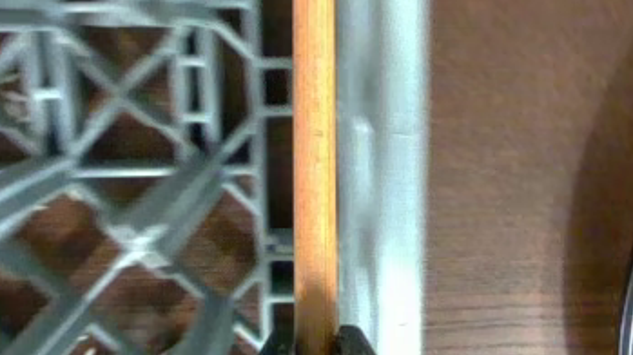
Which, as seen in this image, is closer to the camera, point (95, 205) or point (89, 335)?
point (95, 205)

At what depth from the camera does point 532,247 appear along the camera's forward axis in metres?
0.22

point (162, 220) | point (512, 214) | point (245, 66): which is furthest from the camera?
point (512, 214)

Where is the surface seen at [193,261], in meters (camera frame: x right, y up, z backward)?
(-0.046, -0.031, -0.223)

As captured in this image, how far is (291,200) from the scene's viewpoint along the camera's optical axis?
8.37 inches

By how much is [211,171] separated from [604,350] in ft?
0.56

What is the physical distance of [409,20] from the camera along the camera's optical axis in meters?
0.20

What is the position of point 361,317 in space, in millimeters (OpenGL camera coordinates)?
(16, -50, -212)

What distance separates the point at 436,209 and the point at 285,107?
70mm

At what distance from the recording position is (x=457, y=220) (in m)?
0.22

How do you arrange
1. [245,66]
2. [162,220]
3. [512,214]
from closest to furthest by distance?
1. [162,220]
2. [245,66]
3. [512,214]

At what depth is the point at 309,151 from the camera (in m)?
0.09

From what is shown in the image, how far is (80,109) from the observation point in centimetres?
20.2

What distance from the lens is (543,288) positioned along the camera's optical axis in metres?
0.23

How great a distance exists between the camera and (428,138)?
214 mm

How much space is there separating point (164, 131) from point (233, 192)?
0.03 meters

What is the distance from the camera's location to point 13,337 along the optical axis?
232 mm

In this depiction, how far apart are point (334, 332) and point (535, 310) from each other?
164 millimetres

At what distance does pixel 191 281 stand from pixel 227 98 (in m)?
0.07

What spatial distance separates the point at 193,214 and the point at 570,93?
140 millimetres

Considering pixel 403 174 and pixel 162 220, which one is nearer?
pixel 162 220

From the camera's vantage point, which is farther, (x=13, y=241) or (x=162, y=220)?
(x=13, y=241)

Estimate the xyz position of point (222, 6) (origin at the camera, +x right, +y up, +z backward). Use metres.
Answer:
(-0.030, 0.055, -0.186)
